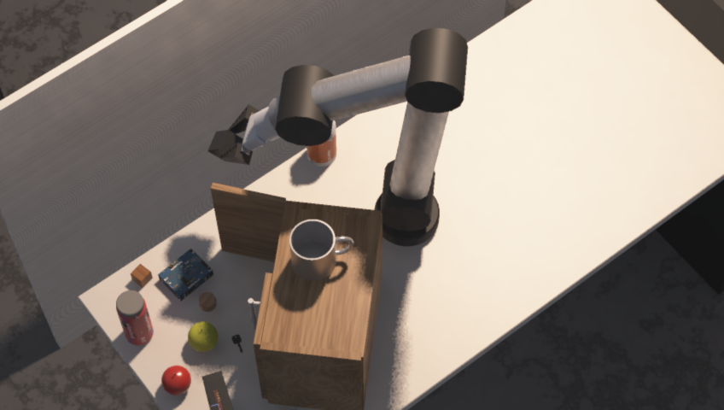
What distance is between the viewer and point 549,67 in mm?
3639

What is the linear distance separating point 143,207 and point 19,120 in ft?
2.185

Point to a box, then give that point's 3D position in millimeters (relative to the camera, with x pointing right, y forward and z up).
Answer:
(185,274), at (-377, 3359, -149)

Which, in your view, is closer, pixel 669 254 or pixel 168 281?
pixel 168 281

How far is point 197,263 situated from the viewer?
11.062 ft

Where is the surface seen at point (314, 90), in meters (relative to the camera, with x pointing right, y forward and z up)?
(-0.091, 3.009, 0.218)

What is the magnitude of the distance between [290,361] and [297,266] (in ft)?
0.607

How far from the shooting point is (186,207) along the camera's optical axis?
4117 millimetres

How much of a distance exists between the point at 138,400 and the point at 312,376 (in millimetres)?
1209

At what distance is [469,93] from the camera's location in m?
3.606

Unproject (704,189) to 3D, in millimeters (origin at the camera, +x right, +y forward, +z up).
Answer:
(760, 3486, 35)

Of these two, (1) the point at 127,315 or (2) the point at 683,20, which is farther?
(2) the point at 683,20

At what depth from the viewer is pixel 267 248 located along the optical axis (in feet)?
10.985

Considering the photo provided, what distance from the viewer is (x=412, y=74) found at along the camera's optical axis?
289.0 centimetres

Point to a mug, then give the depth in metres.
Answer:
(315, 249), 3.095 metres

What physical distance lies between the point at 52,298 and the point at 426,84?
1528 mm

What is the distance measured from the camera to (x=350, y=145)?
3541mm

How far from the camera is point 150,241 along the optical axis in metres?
4.125
